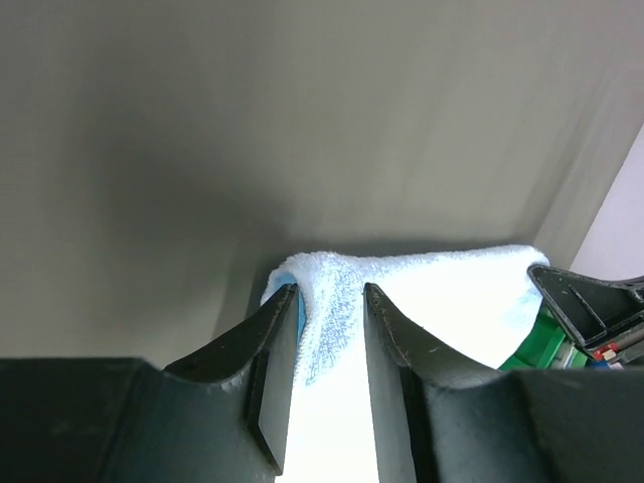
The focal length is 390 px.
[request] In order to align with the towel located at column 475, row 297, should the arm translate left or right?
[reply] Right
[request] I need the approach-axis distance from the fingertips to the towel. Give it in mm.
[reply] 83 mm
